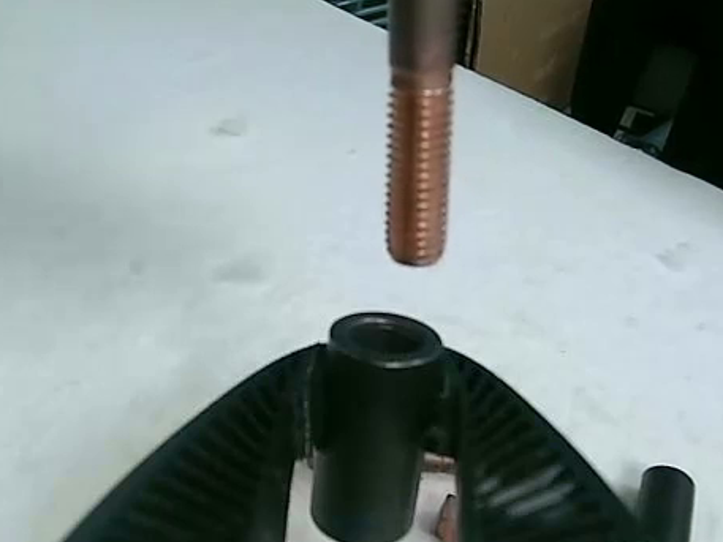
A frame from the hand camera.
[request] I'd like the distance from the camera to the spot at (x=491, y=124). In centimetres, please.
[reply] 42.7 centimetres.
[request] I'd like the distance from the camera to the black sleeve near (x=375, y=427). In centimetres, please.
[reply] 12.2 centimetres.
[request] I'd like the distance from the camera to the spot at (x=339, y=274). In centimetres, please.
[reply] 30.5 centimetres.
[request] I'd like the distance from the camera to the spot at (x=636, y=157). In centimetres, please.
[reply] 41.8 centimetres.
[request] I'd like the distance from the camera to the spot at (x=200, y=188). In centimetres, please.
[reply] 33.7 centimetres.
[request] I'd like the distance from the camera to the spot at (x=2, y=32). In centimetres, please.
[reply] 42.8 centimetres.
